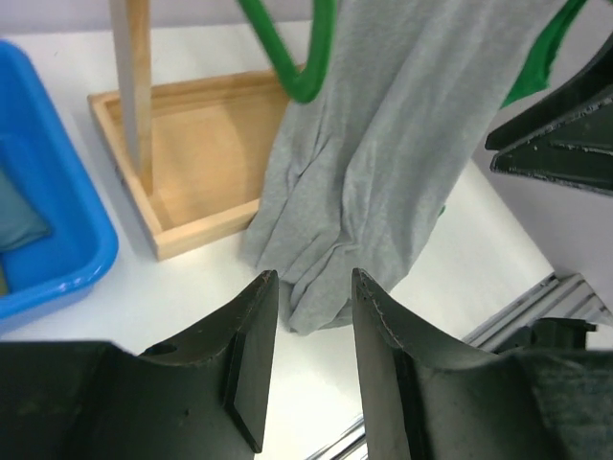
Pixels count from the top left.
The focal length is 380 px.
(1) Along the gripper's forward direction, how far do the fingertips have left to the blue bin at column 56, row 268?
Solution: 0.155 meters.
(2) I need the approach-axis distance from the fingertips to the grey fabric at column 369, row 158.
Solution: 0.325 meters.
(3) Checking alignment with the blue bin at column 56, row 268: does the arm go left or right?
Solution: Left.
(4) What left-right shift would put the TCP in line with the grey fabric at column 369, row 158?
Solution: Right 0.075 meters.
